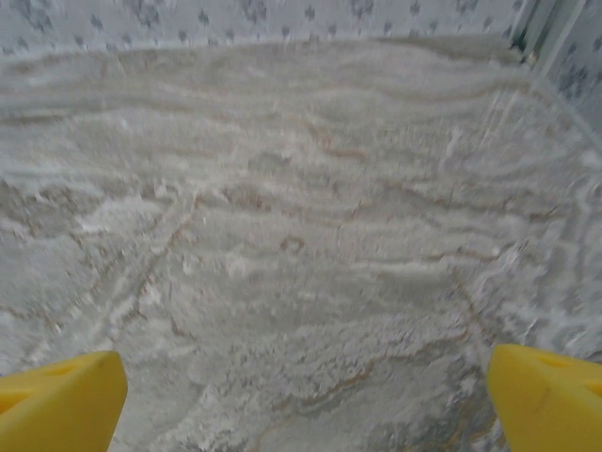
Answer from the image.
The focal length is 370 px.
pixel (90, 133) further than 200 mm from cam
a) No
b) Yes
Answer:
b) Yes
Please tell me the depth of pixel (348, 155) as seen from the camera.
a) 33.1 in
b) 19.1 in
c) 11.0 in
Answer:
c) 11.0 in
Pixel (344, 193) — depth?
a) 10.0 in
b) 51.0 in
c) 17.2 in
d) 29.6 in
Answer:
a) 10.0 in
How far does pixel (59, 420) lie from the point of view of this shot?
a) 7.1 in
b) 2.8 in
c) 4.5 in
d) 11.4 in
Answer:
b) 2.8 in
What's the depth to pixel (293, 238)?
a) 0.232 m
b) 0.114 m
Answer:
a) 0.232 m
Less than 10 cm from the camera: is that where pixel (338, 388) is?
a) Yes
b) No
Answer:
b) No
